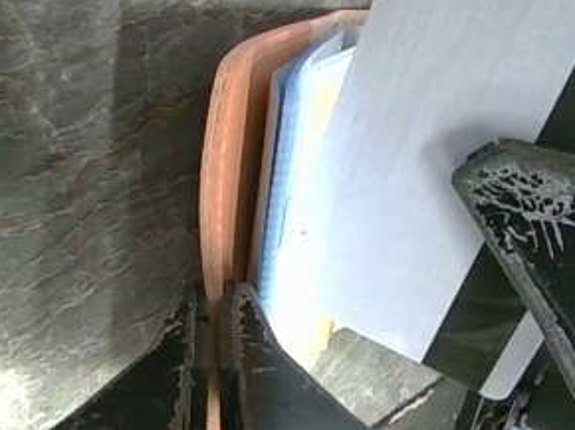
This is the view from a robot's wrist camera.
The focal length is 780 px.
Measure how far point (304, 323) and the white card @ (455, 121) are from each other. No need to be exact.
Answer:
57 mm
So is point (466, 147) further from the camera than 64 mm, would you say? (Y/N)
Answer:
Y
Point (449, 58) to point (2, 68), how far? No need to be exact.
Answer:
76 mm
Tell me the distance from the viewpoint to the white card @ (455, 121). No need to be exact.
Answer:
140 mm
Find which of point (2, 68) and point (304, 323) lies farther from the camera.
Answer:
point (304, 323)
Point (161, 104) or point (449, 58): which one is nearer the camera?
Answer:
point (449, 58)
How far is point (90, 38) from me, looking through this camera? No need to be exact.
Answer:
138 mm
